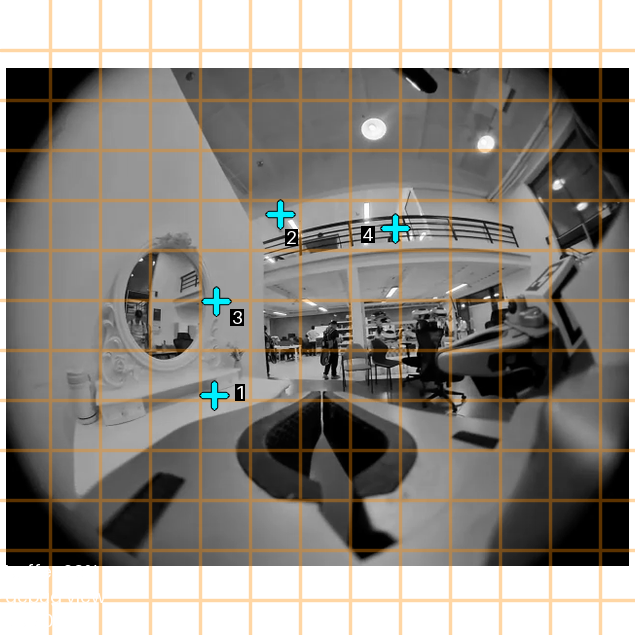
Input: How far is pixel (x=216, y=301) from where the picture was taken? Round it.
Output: About 0.8 meters.
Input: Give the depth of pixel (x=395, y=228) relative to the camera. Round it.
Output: About 3.0 meters.
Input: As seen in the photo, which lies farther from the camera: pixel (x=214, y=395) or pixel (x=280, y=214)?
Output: Pixel (x=280, y=214).
